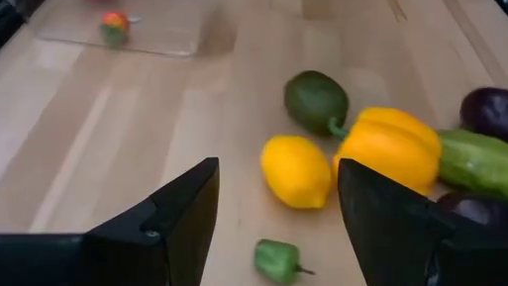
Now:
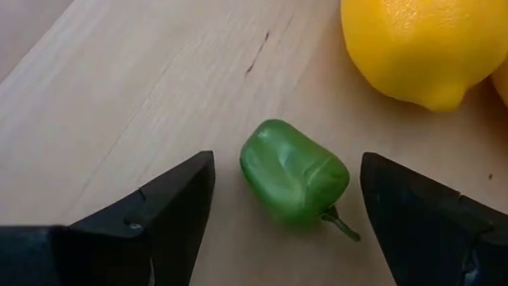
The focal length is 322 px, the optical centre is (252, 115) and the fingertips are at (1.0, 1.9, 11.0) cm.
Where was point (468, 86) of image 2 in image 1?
[325, 194]
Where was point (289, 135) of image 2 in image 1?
[270, 243]
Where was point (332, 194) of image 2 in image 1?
[296, 259]
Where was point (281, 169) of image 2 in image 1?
[271, 258]
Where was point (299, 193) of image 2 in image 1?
[282, 264]
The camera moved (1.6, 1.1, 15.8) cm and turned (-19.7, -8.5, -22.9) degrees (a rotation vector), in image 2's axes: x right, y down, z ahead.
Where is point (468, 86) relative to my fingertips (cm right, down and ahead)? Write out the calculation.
In image 1: (325, 194)
Lens distortion: small
Without the rotation = (325, 194) rotated by (19.7, 8.5, 22.9) degrees = (357, 117)
Parallax in x = 357 - 468 = -111 px
Pixels from centre = 357 - 252 = 105 px
Depth = (focal length * move right - pixels from centre * move ahead) / parallax = (322 * 1.6 - 105 * 15.8) / (-111) = (515.2 - 1659) / (-111) = -1143.8 / (-111) = 10.3 cm
Right of the camera = (x - centre x) * depth / focal length = (468 - 252) * 10.3 / 322 = 6.9 cm
Down from the camera = (y - centre y) * depth / focal length = (86 - 115) * 10.3 / 322 = -0.9 cm
From the fingertips = (right, down, depth) - fingertips = (6.9, -0.9, 10.3) - (1.0, 1.9, 11.0) = (5.9, -2.8, -0.7) cm
Is that point where the fingertips would close? no
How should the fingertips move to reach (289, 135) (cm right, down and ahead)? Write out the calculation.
In image 1: (270, 243)
Lens distortion: small
Without the rotation = (270, 243) rotated by (19.7, 8.5, 22.9) degrees = (287, 136)
Parallax in x = 287 - 289 = -2 px, too small to triangulate
Estimated depth ~ 10.7 cm
Right of the camera = (x - centre x) * depth / focal length = (289 - 252) * 10.7 / 322 = 1.2 cm
Down from the camera = (y - centre y) * depth / focal length = (135 - 115) * 10.7 / 322 = 0.7 cm
From the fingertips = (right, down, depth) - fingertips = (1.2, 0.7, 10.7) - (1.0, 1.9, 11.0) = (0.2, -1.2, -0.3) cm
Is that point where the fingertips would close? maybe
